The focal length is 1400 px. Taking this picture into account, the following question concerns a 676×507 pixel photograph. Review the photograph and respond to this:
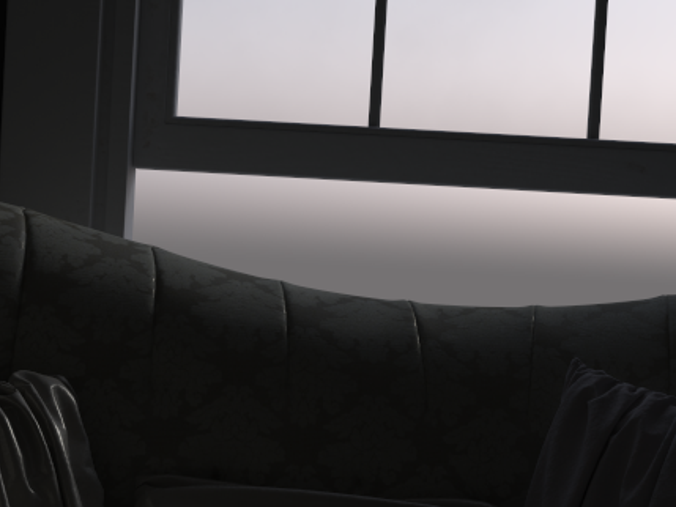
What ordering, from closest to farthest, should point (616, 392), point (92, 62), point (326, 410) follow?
point (616, 392) → point (326, 410) → point (92, 62)

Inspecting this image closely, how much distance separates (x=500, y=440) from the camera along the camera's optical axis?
2.08 meters

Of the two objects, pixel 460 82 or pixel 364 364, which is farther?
pixel 460 82

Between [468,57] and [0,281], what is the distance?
1.10 m

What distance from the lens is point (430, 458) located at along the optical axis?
6.79 ft

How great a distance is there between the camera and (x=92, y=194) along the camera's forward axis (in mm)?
2664

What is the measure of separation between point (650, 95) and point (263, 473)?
118 centimetres

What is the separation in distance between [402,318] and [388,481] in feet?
0.92

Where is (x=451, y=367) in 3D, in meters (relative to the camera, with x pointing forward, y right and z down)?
(2.14, 0.17, 0.18)

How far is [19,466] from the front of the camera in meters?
1.83

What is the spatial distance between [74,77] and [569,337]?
3.57 ft

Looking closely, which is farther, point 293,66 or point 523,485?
point 293,66

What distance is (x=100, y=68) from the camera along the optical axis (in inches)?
105

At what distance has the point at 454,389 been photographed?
2.11 metres

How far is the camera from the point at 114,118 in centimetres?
269

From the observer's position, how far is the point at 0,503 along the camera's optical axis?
1.77 m

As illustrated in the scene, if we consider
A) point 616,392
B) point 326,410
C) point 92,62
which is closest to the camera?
point 616,392

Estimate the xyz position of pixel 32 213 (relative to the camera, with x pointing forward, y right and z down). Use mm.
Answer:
(2251, -492, -64)

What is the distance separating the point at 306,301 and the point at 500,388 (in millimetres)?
340

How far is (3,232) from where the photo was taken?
2.15 meters

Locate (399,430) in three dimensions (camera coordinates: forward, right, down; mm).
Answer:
(2081, 92, 265)

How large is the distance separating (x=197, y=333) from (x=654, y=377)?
0.69m

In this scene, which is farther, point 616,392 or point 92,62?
point 92,62
